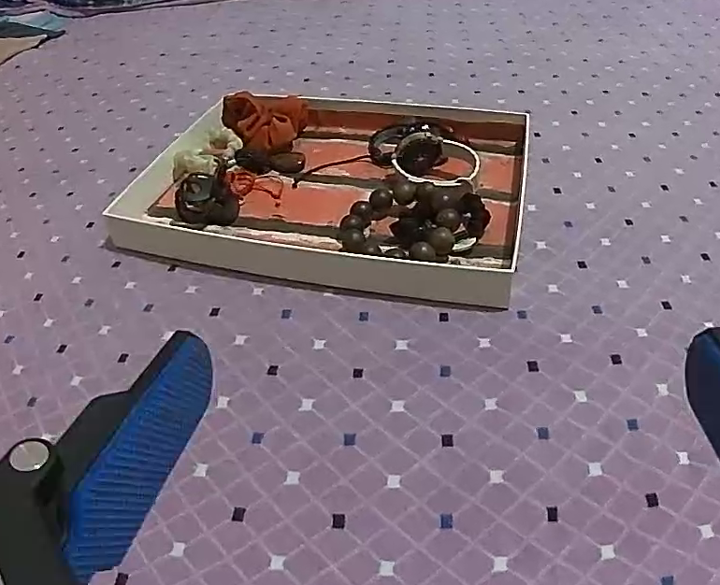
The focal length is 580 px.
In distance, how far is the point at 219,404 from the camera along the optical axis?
1.139 ft

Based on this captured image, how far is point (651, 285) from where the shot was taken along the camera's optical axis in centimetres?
38.6

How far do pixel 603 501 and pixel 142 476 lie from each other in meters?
0.250

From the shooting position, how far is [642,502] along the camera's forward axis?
264 mm

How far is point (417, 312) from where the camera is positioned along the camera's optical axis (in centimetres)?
39.3

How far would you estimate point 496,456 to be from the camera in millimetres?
301

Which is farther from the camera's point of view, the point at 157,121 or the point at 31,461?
the point at 157,121

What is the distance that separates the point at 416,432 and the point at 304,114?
370 mm

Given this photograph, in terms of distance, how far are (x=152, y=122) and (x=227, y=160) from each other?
0.633ft

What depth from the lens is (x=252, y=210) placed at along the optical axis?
0.496m

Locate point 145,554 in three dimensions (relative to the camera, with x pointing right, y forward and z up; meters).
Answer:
(-0.115, 0.269, -0.142)

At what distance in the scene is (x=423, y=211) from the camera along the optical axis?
0.451 meters

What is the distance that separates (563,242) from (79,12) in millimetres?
1214

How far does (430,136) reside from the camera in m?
0.488

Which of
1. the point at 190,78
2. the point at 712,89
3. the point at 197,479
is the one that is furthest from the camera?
the point at 190,78

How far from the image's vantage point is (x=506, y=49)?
0.742 meters

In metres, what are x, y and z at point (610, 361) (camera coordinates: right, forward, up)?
(0.153, 0.336, -0.048)

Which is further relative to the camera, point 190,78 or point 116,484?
point 190,78

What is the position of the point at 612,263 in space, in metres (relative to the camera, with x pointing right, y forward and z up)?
(0.189, 0.409, 0.017)

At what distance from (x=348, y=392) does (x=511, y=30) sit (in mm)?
713

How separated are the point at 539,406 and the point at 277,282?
0.207 meters

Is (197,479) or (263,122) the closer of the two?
(197,479)

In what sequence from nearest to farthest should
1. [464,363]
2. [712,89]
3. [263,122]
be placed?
1. [464,363]
2. [263,122]
3. [712,89]
